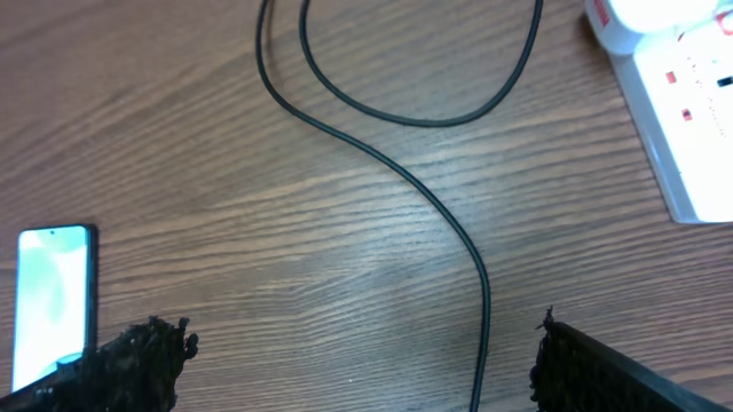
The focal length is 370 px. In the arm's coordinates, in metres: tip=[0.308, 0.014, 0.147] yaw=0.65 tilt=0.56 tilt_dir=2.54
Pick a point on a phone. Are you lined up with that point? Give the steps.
Phone: at (57, 250)
Where the gripper would land: (410, 280)
Error right in the picture ≈ -0.289 m
Error up in the picture ≈ 0.018 m
Picture right, in the arm's axes = (cos(yaw), sin(yaw)) = (cos(0.65), sin(0.65)) = (0.796, 0.605)
Picture up, in the arm's axes = (-sin(yaw), cos(yaw)) = (-0.605, 0.796)
Move = error right · picture right + error up · picture up = -0.289 · (0.796, 0.605) + 0.018 · (-0.605, 0.796) = (-0.241, -0.161) m
Goal = tip + move = (0.308, 0.014) + (-0.241, -0.161) = (0.067, -0.147) m
Length of the move = √((-0.241)² + (-0.161)²) = 0.290 m
Lined up (within 0.02 m)? 0.290 ≥ 0.02, so no
